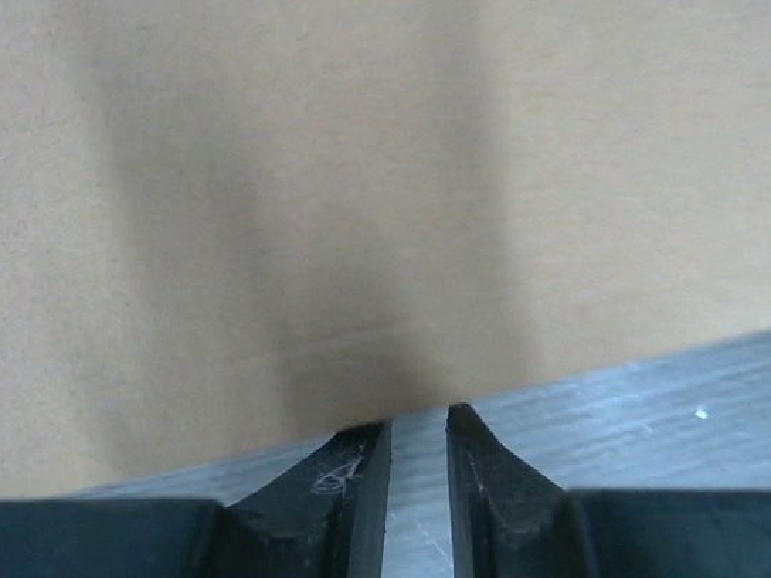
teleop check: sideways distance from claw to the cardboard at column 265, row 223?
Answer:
left: 3.1 cm
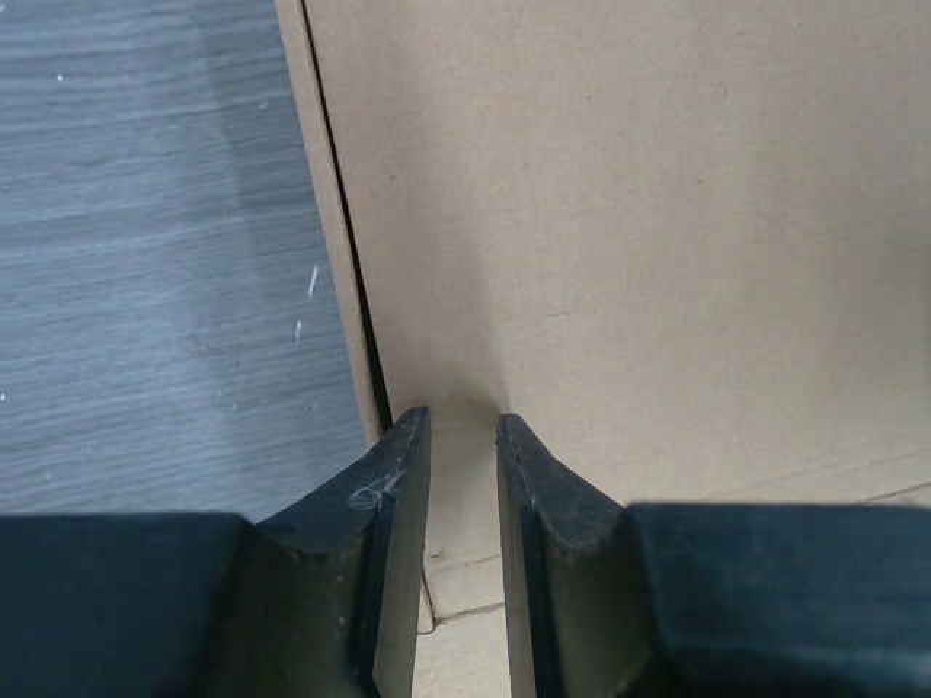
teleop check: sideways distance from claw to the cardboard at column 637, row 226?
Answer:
right: 5.7 cm
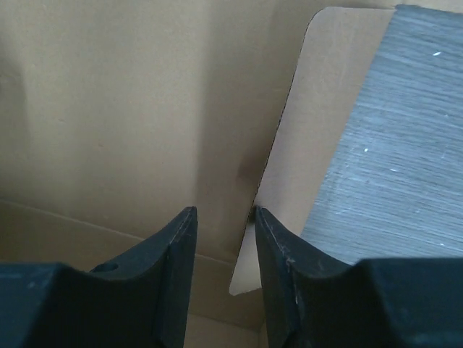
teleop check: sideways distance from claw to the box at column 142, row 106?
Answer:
left: 5.1 cm
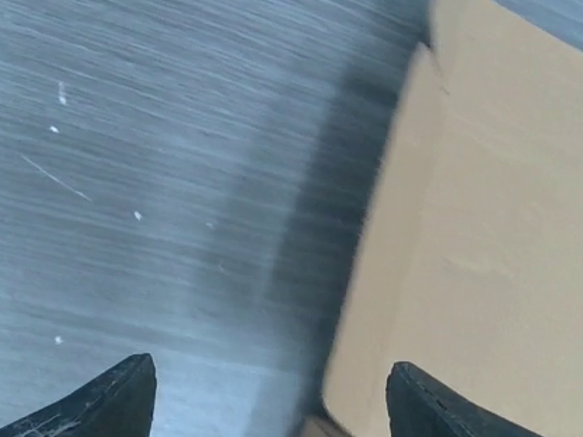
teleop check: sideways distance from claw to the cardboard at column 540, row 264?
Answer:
right: 16.0 cm
